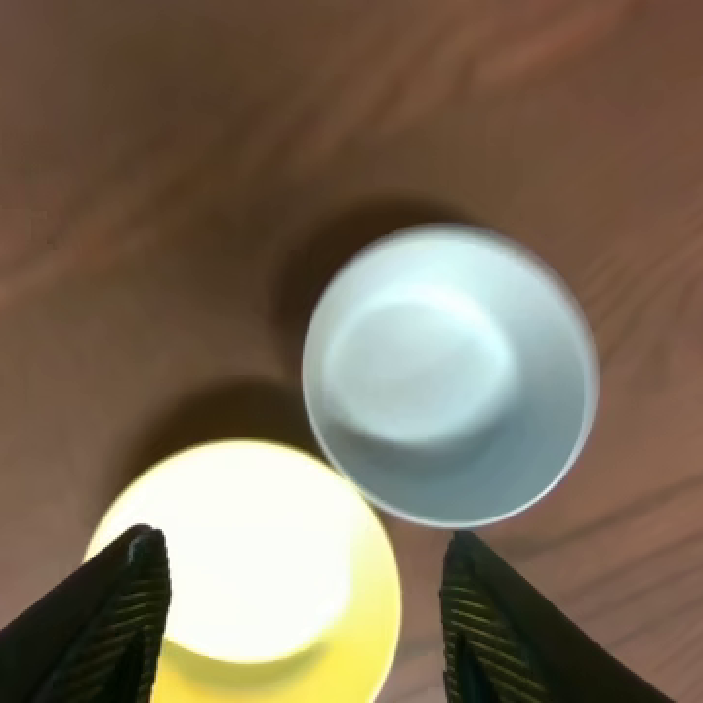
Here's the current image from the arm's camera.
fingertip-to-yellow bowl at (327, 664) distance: 0.194 m
